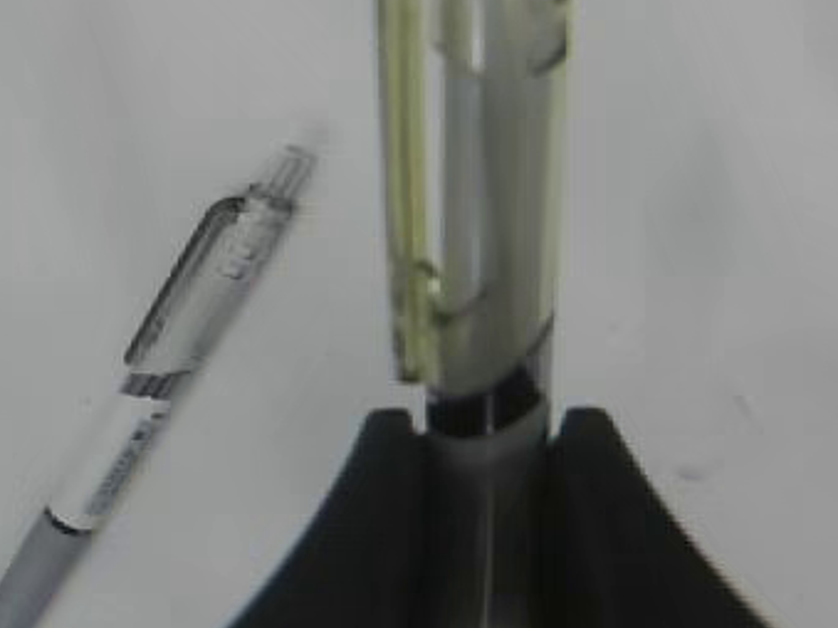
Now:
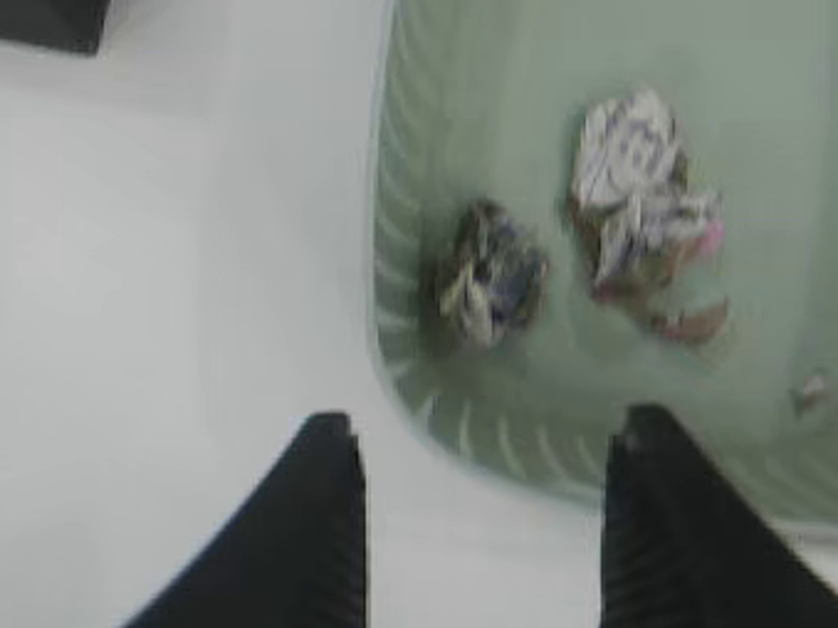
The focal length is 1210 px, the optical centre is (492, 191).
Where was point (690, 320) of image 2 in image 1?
out of view
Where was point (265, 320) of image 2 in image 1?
out of view
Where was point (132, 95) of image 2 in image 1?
out of view
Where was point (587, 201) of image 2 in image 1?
out of view
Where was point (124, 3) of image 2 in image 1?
out of view
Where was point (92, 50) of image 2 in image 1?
out of view
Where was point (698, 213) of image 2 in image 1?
out of view
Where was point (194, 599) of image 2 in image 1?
on the gripper
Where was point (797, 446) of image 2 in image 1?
out of view
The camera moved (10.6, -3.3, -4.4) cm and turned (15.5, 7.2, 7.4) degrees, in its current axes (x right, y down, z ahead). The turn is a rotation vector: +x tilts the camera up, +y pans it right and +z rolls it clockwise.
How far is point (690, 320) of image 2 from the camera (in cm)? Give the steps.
In image 1: out of view, so can't triangulate
Estimated depth ≈ 30.1 cm
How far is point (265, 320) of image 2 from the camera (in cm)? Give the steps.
In image 1: out of view, so can't triangulate
Estimated depth ≈ 32.0 cm
